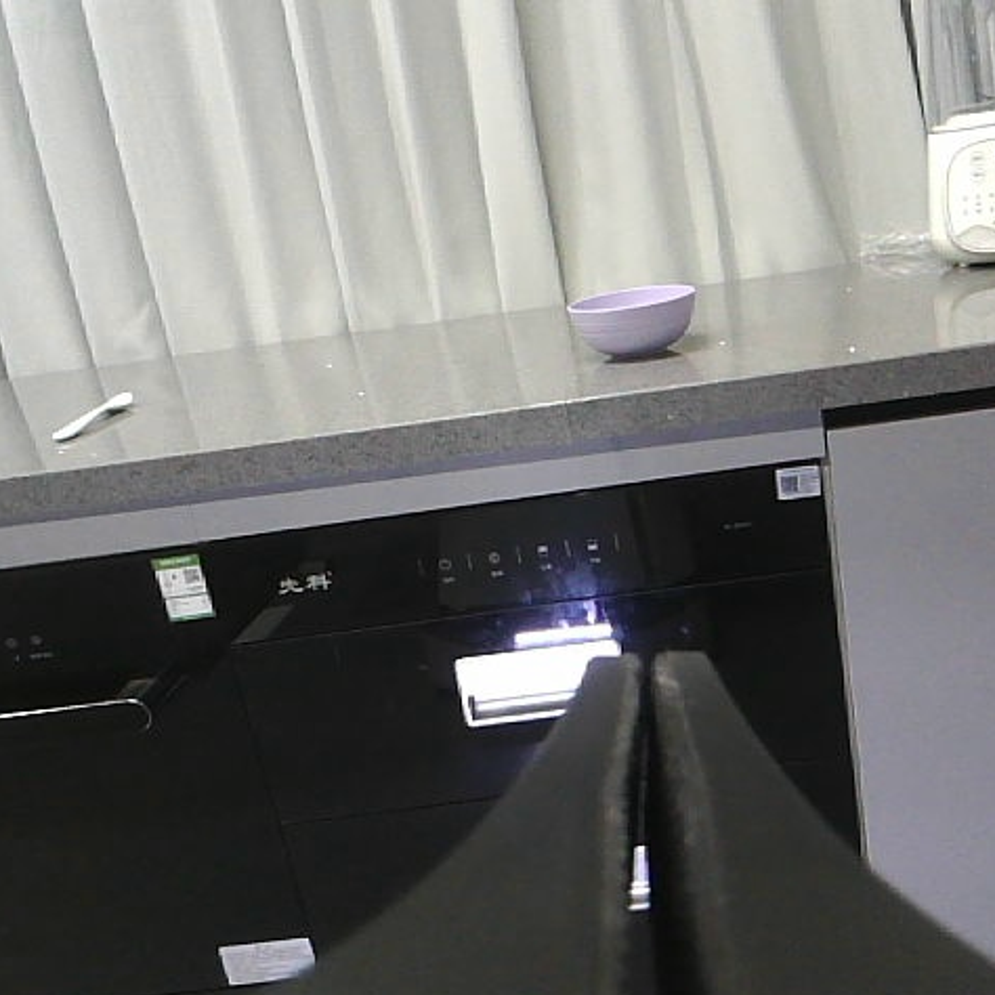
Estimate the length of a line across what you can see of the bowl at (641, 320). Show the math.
Actual size ≈ 11.2 cm
Edge pixels: (581, 332), (692, 310)
Size in the image = √((692 − 581)² + (332 − 310)²) = 113 px
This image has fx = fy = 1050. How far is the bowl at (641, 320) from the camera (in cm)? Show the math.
Depth = focal length × actual size ÷ size in the image = 1050 × 11.2 ÷ 113 = 104.1 cm
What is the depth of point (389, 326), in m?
1.548
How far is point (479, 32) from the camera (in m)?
1.423
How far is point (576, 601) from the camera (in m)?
0.998
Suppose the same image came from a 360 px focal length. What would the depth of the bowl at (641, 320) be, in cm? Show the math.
Depth = focal length × actual size ÷ size in the image = 360 × 11.2 ÷ 113 = 35.7 cm
